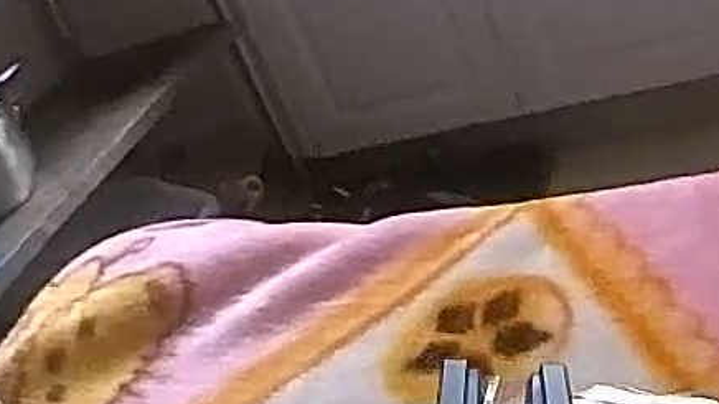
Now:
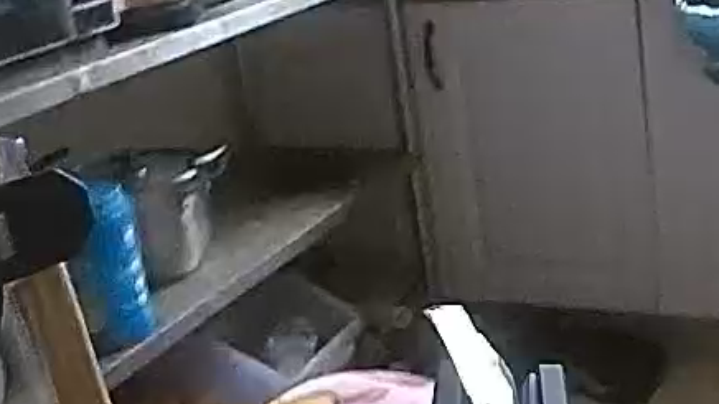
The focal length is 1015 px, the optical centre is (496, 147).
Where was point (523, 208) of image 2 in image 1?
[357, 44]
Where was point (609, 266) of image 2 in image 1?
[461, 79]
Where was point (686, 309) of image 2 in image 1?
[553, 101]
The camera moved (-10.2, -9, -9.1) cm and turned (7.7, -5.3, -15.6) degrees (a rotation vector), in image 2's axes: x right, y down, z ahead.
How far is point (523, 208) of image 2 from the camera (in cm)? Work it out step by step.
Same point in image 1: (357, 44)
Lens distortion: small
Without the rotation = (357, 44) rotated by (-7.7, 5.3, 15.6) degrees = (465, 159)
Parallax in x = 465 - 523 = -58 px
Pixels from centre = 465 - 496 = -31 px
Depth = (focal length · move right - pixels from centre · move ahead) / parallax = (1015 · (-10.2) - (-31) · (-9.1)) / (-58) = (-10353 - 282.1) / (-58) = -10635.1 / (-58) = 183.4 cm
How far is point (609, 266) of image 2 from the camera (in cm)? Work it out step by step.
Same point in image 1: (461, 79)
Lens distortion: small
Without the rotation = (461, 79) rotated by (-7.7, 5.3, 15.6) degrees = (555, 220)
Parallax in x = 555 - 609 = -54 px
Pixels from centre = 555 - 496 = 59 px
Depth = (focal length · move right - pixels from centre · move ahead) / parallax = (1015 · (-10.2) - 59 · (-9.1)) / (-54) = (-10353 - (-536.9)) / (-54) = -9816.1 / (-54) = 181.8 cm
